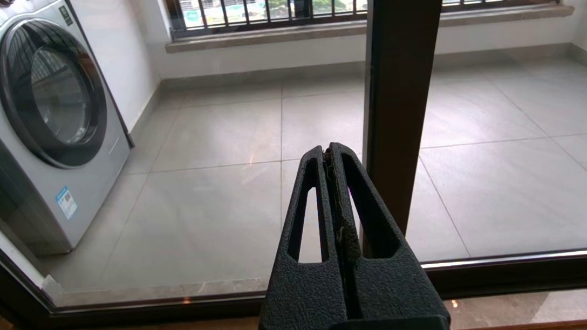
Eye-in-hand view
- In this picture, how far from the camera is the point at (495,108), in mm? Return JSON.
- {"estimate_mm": 1679}
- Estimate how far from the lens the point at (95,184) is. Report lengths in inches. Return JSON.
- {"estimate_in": 50.5}
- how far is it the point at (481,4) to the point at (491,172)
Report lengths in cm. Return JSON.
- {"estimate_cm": 121.3}
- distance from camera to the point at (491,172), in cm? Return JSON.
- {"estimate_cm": 139.5}
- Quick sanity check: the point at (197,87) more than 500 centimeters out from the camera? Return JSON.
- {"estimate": false}
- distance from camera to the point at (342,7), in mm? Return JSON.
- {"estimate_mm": 1954}
